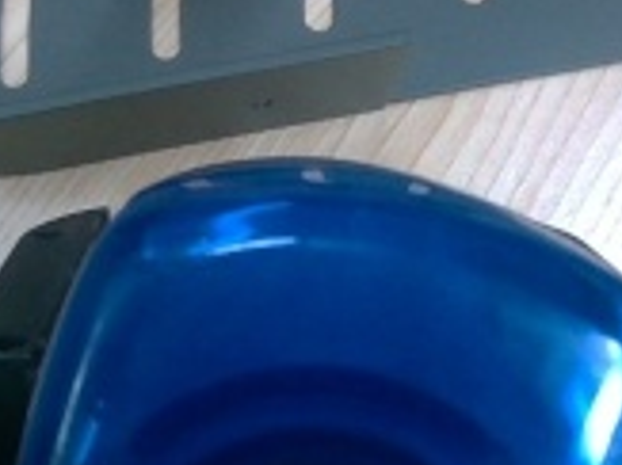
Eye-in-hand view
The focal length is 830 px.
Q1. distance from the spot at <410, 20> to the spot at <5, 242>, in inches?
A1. The real-world distance between the spot at <410, 20> and the spot at <5, 242> is approximately 4.7 inches.

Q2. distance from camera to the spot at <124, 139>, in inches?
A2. The spot at <124, 139> lies at roughly 7.7 inches from the camera.

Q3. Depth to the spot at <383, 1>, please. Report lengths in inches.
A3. The scene depth at the spot at <383, 1> is 8.7 inches.

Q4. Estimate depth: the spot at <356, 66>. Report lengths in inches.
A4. From where the picture was taken, the spot at <356, 66> is about 7.2 inches away.

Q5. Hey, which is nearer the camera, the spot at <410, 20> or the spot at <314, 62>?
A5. Of the two, the spot at <410, 20> and the spot at <314, 62>, the one nearest the camera is the spot at <314, 62>.

